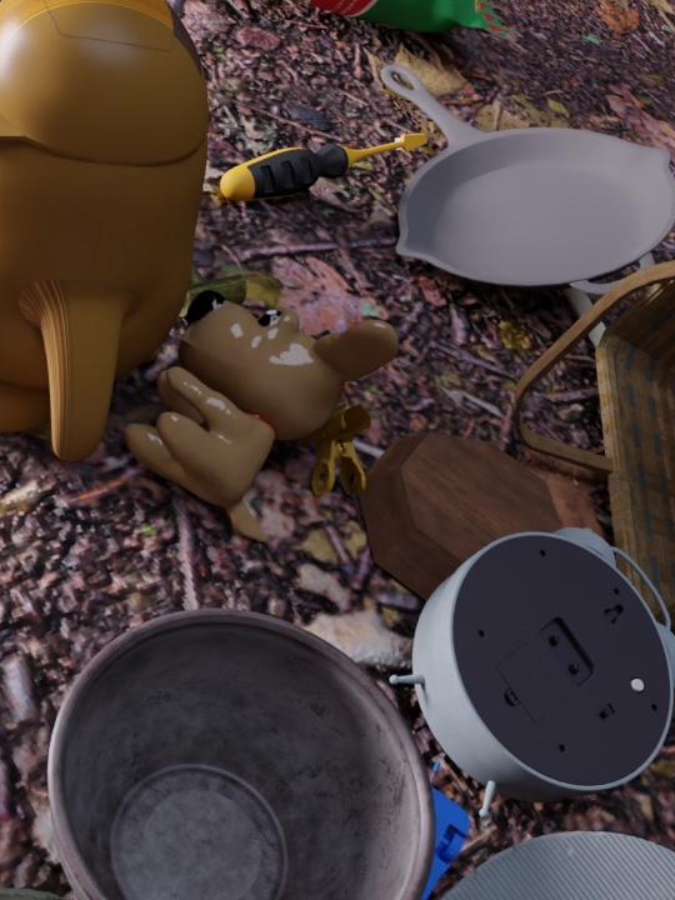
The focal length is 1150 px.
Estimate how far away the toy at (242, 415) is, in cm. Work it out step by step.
Opposite edges: (125, 428), (362, 489)
Physical size ≈ 12.3 cm
Size in pixels = sqrt((362 - 125)^2 + (489 - 428)^2) = 245 px
Distance = focal length * physical size / size in pixels = 1150 * 12.3 / 245 = 57.7 cm
